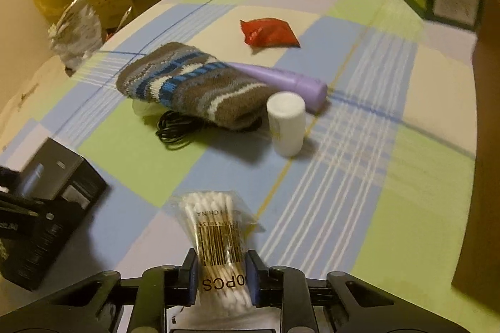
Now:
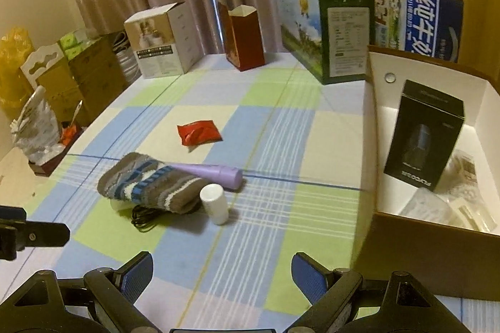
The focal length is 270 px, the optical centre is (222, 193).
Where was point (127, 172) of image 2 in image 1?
[161, 64]
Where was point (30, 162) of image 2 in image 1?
[67, 68]
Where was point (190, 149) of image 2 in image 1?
[254, 51]
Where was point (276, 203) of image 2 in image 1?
[371, 145]
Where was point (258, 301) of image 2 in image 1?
hidden
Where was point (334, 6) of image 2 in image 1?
out of view
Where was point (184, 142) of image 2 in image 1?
[248, 40]
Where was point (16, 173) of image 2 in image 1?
[51, 80]
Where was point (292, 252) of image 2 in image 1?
[388, 225]
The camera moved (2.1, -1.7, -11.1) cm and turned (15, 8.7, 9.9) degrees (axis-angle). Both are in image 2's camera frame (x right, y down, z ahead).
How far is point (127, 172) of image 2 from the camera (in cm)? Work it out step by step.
Match in image 1: (161, 64)
Lens distortion: too large to triangulate
Estimated depth ≈ 34.2 cm
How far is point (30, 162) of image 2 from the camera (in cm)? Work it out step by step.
Match in image 1: (67, 68)
Lens distortion: too large to triangulate
Estimated depth ≈ 99.9 cm
